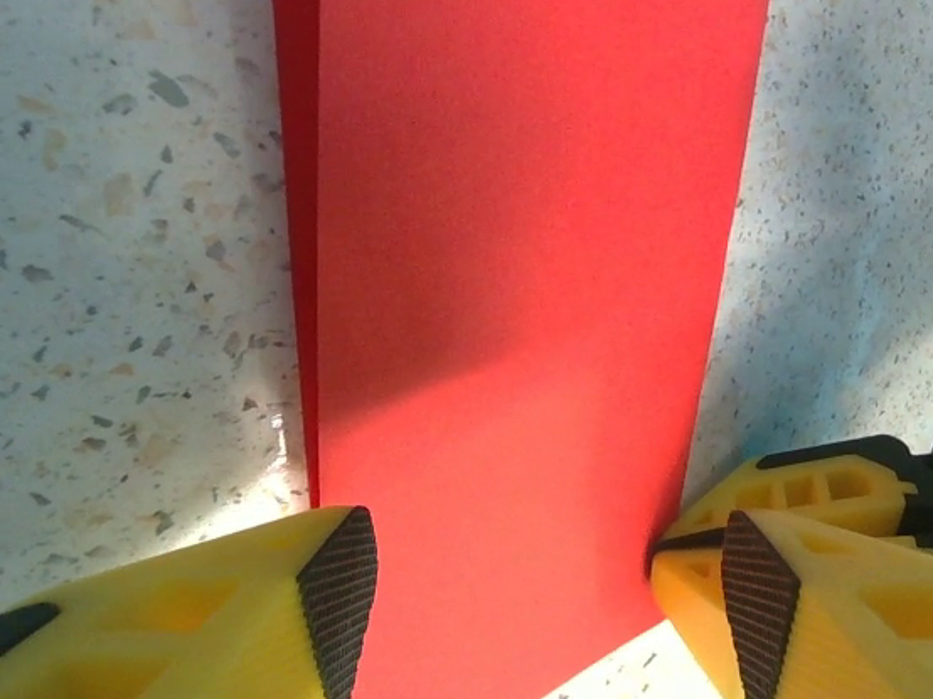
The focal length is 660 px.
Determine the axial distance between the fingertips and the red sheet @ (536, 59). The red sheet @ (536, 59): 5.1 cm.
